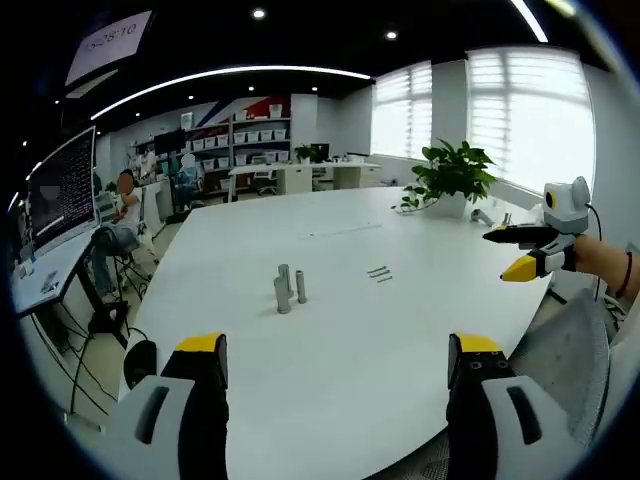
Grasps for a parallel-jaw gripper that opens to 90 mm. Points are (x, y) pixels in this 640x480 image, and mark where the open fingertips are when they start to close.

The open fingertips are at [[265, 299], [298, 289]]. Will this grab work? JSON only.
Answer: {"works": true}

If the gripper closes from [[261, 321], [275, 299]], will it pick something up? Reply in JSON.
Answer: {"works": false, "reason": "misses"}

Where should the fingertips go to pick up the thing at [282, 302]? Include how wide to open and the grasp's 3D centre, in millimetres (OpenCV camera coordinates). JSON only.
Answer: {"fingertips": [[269, 296], [295, 293]], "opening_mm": 43, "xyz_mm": [-86, 85, 338]}

